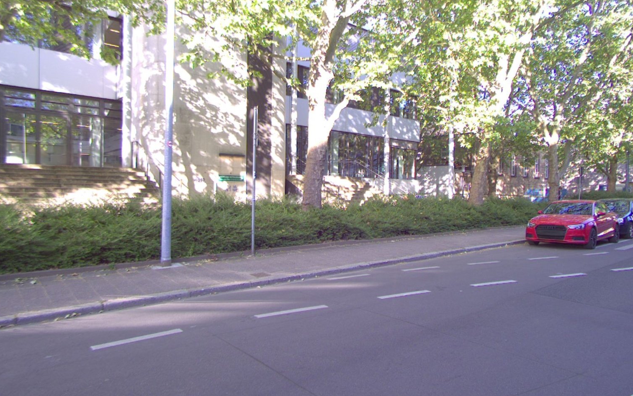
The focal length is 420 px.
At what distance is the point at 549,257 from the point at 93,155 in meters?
19.2

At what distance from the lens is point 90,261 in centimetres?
738

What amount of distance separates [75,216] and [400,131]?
2808cm

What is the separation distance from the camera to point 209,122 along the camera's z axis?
680 inches

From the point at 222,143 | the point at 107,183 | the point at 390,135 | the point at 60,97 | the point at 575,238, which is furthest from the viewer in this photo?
the point at 390,135

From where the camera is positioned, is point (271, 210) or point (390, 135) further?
point (390, 135)

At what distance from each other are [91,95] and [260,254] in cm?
1441

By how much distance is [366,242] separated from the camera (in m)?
11.8

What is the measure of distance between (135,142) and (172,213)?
8847 mm

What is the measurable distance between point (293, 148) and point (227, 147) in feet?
14.6

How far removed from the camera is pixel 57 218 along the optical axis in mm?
7930

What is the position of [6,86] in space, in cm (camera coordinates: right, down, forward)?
(-1278, -440, 1684)

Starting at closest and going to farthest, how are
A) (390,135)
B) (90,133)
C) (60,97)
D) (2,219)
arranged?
(2,219), (90,133), (60,97), (390,135)

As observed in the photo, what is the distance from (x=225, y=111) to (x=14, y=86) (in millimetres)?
8727

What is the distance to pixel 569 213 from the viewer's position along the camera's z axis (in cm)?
1279

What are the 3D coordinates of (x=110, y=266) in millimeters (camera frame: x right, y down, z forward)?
(-3716, 1183, 7455)

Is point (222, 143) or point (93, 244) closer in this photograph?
point (93, 244)

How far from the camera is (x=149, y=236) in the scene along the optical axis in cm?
834

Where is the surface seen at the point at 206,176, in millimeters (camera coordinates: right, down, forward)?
(-4602, -872, 17245)

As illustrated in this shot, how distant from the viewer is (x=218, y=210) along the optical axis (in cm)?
1004

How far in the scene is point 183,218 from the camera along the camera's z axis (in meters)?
9.67

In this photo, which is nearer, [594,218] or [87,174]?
[594,218]

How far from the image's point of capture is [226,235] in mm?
9328
